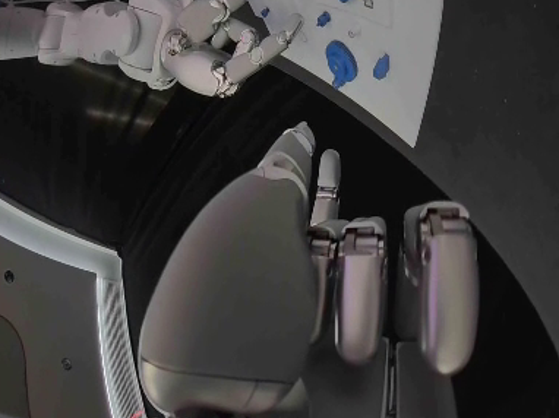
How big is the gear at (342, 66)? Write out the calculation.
Real span: about 5.9 cm
Edges: (336, 39), (346, 82)
Span in the image = sqrt((346 - 336)^2 + (82 - 39)^2) = 44 px
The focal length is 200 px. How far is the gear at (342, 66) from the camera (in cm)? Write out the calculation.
Distance = focal length * real span / span in the image = 200 * 5.9 / 44 = 26.8 cm
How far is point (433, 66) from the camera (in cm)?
15.3
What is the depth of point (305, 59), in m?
0.371
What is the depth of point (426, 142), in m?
0.247
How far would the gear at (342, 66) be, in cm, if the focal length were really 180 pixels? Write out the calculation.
Distance = focal length * real span / span in the image = 180 * 5.9 / 44 = 24.1 cm
